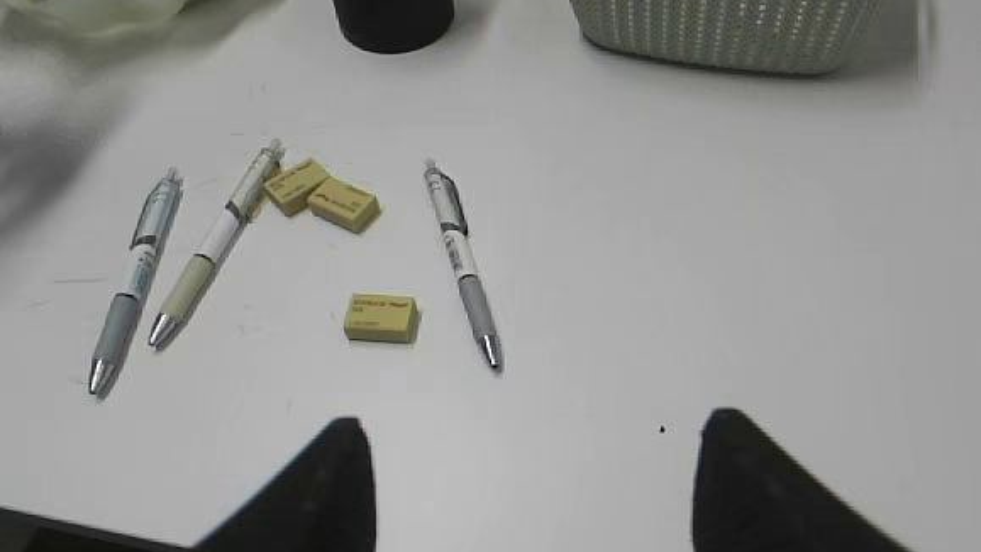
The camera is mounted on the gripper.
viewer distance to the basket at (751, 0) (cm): 45
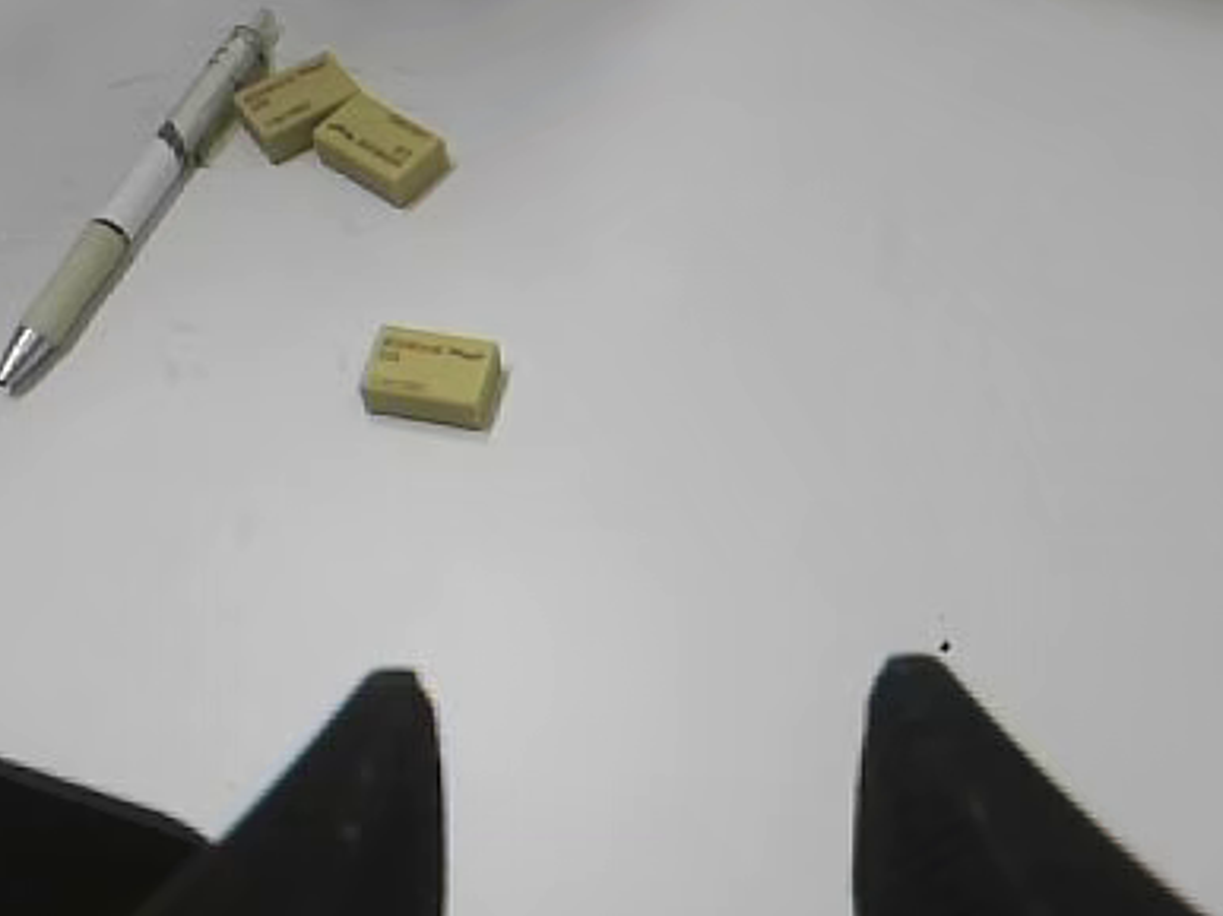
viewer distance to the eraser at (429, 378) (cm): 37
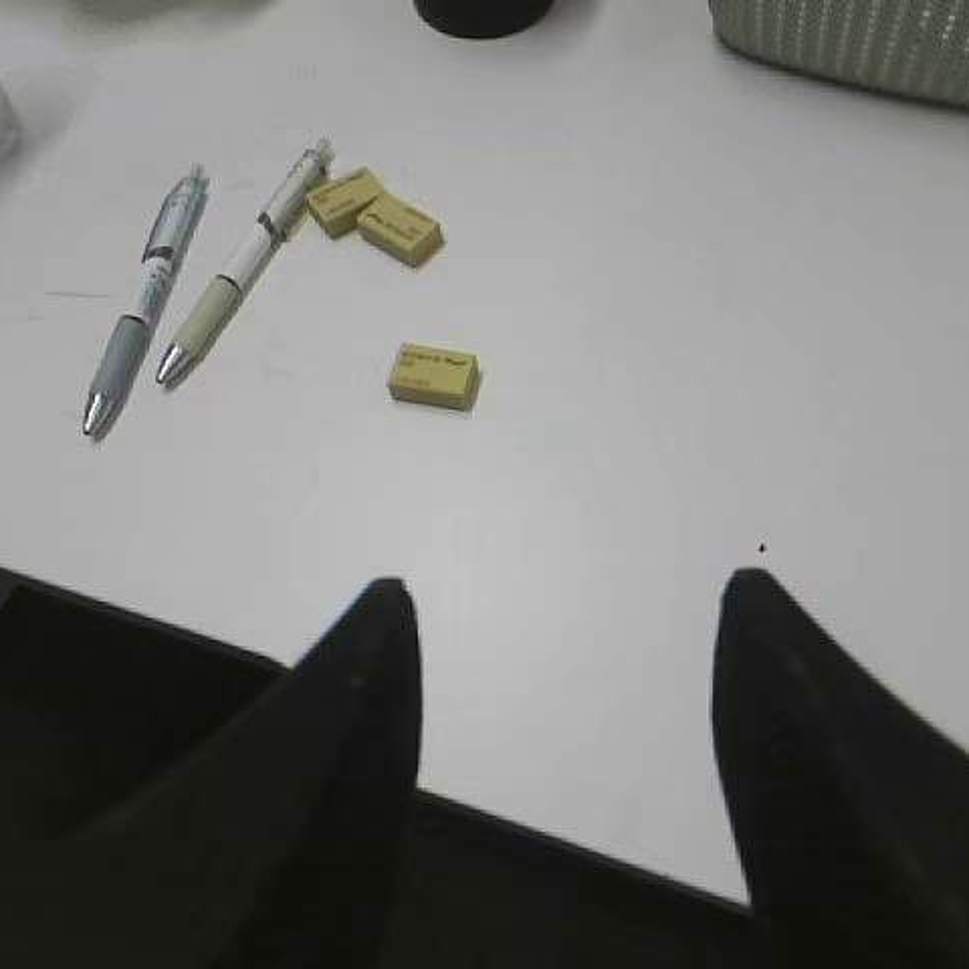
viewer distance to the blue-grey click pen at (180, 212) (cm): 43
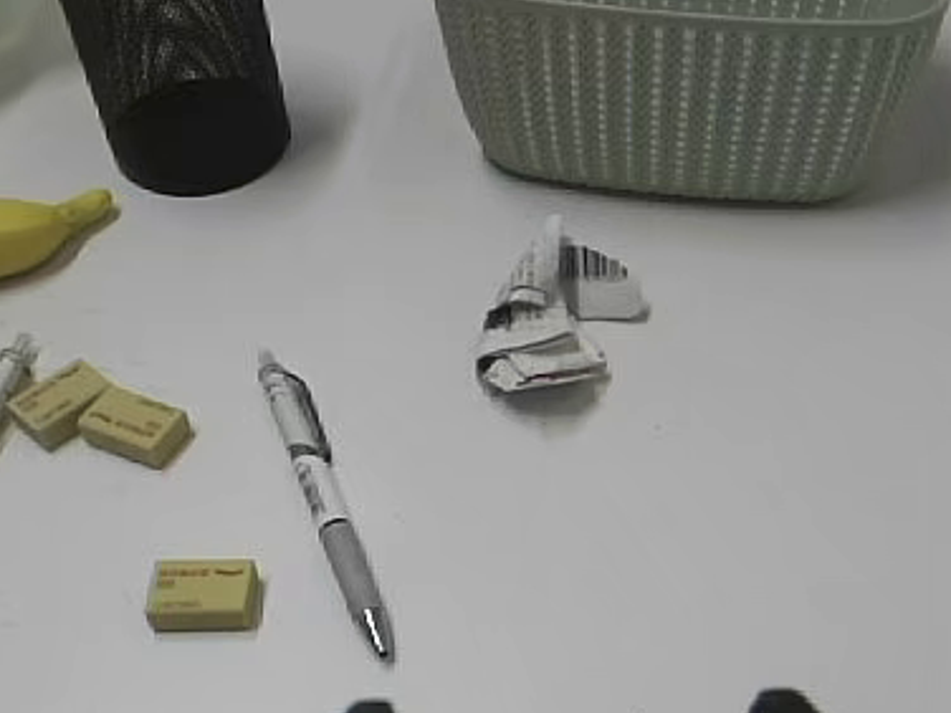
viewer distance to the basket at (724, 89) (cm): 46
